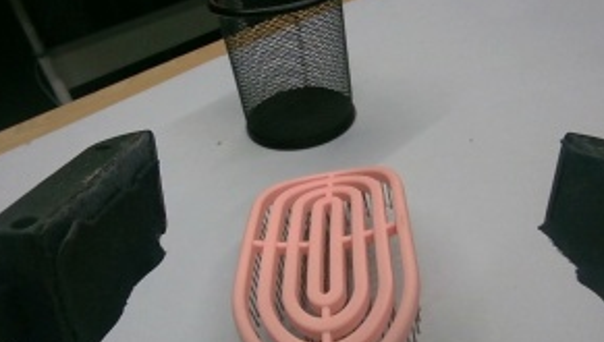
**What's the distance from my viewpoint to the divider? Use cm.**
This image doesn't seem to have a divider in it.

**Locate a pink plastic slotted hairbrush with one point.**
[333, 274]

